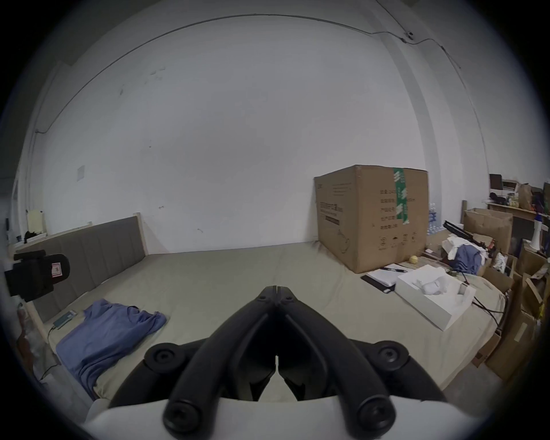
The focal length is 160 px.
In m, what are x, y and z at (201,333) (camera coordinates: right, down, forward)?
(-0.218, 0.339, 0.379)

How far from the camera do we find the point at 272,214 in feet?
3.960

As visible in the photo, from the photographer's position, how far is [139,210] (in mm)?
1121

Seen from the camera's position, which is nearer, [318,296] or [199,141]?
[318,296]

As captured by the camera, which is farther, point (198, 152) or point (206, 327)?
point (198, 152)

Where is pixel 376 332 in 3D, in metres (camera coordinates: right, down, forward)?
(0.285, 0.313, 0.325)

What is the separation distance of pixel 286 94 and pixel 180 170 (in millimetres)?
1036

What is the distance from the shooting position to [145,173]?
3.546 ft

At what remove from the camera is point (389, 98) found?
3.487ft

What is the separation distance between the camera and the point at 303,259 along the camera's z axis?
0.918 m

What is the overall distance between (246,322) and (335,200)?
2.904ft

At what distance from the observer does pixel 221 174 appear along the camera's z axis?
44.78 inches

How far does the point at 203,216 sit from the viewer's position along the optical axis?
1.176 meters

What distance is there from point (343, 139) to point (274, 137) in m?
0.553

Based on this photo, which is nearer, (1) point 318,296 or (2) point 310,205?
(1) point 318,296

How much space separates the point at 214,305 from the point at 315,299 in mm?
374

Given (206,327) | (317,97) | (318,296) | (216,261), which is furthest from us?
(317,97)

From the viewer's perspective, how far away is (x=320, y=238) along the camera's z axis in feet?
3.959

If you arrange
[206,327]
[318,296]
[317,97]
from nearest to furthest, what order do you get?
[206,327]
[318,296]
[317,97]

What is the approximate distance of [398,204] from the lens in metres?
0.636

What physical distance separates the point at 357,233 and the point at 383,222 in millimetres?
144

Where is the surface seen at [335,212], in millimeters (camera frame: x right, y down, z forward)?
(344, -44, 887)

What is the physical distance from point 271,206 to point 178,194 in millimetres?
740
